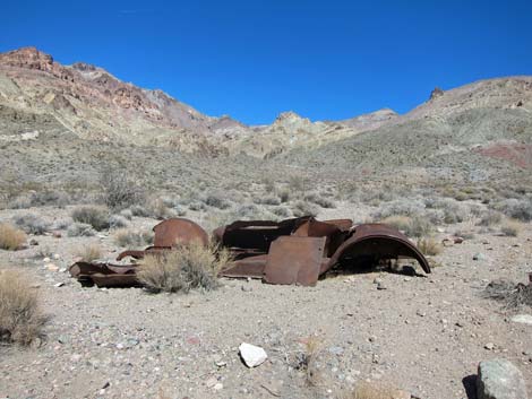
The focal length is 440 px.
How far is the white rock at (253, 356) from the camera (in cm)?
352.7
